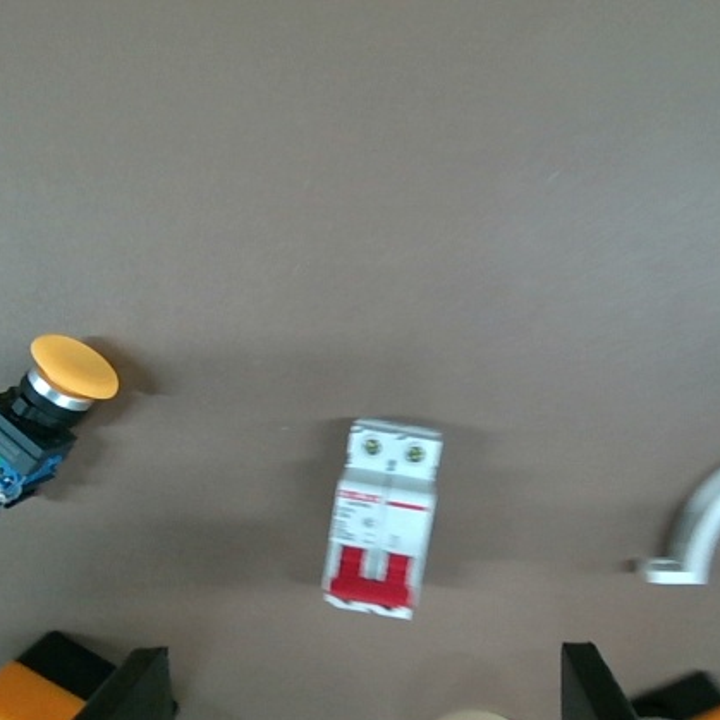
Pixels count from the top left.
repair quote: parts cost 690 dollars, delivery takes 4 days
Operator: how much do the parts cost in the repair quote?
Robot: the parts cost 690 dollars.
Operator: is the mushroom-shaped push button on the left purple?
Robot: no, it's yellow-orange
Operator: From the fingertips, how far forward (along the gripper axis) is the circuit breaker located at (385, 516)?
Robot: Around 8.8 cm forward.
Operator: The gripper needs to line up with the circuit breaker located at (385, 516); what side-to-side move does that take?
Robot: Best guess: 0.3 cm right.
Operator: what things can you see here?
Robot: a push button, a circuit breaker, a curved silvery piece, gripper fingers and a bit of something pale at the bottom edge
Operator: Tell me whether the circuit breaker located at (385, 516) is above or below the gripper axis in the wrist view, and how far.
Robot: About 1.2 cm up.
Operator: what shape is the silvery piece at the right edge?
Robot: curved, like an arc
